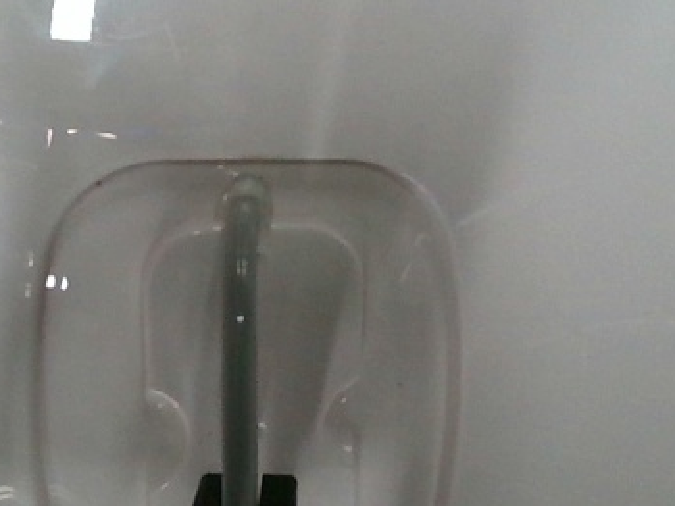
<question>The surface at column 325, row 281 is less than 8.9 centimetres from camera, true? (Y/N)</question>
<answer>N</answer>
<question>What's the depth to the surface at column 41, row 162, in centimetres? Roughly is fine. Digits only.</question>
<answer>18</answer>
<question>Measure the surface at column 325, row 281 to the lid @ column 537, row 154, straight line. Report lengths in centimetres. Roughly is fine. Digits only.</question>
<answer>7</answer>
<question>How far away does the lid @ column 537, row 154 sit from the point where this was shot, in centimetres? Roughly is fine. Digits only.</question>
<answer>20</answer>
